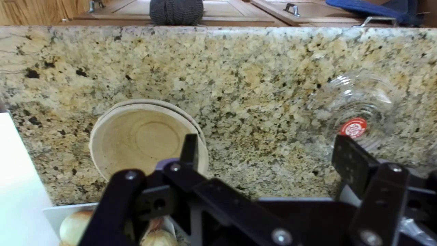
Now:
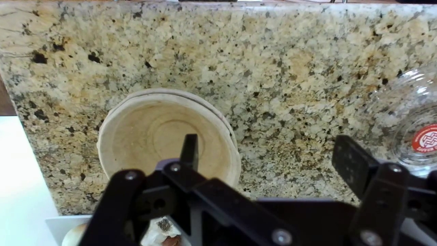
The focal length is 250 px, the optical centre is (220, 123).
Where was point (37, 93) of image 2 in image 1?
[31, 103]
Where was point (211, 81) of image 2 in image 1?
[182, 89]
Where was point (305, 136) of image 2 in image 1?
[260, 130]
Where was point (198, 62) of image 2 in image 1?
[170, 74]
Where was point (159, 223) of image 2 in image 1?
hidden
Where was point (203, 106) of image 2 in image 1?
[176, 112]
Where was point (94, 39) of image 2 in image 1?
[81, 58]
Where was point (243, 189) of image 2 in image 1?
[214, 174]
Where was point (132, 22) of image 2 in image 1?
[114, 44]
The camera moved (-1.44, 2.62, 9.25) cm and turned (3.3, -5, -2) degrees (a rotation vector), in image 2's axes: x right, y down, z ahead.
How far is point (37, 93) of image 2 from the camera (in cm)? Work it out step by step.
Same point in image 1: (31, 103)
Lens distortion: small
With the camera's turn undone = (31, 103) rotated by (-3.3, 5, 2) degrees = (64, 112)
Shift in x = 64 - 37 = 27 px
Pixels from centre = 64 - 220 = -156 px
Depth = (focal length * move right - pixels from centre * move ahead) / shift = (250 * (-1.44) - (-156) * 9.25) / 27 = (-360 - (-1443)) / 27 = 1083 / 27 = 40.1 cm
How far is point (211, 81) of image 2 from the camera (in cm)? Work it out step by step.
Same point in image 1: (182, 89)
Lens distortion: small
With the camera's turn undone = (182, 89) rotated by (-3.3, 5, 2) degrees = (205, 103)
Shift in y = 103 - 81 = 22 px
Pixels from centre = 103 - 123 = -20 px
Depth = (focal length * move down - pixels from centre * move ahead) / shift = (250 * 2.62 - (-20) * 9.25) / 22 = (655 - (-185)) / 22 = 840 / 22 = 38.2 cm
